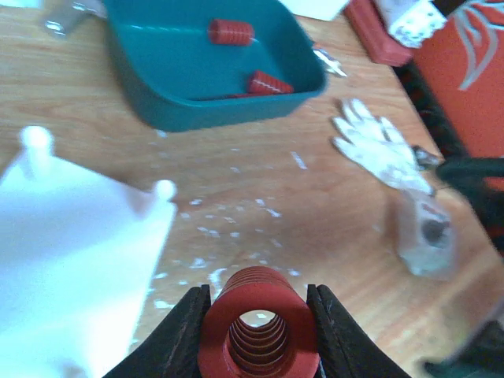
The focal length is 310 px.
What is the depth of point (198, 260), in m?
0.274
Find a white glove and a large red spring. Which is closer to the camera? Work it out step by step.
White glove: pixel (373, 143), depth ~ 47.8 cm
Large red spring: pixel (263, 83), depth ~ 37.3 cm
Compare the depths: 37.3 < 47.8
Answer: large red spring
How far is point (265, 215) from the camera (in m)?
0.331
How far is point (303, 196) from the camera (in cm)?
37.1
